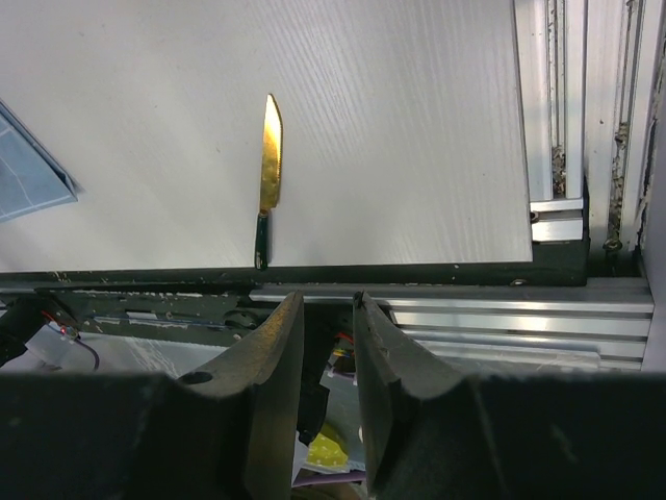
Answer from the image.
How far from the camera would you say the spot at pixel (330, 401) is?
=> 0.609 meters
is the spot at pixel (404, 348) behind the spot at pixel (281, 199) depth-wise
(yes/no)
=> no
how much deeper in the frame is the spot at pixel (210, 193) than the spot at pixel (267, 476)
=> 0.315 meters
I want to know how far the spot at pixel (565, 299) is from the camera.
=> 0.336 meters
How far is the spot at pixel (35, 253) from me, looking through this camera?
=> 0.609 meters
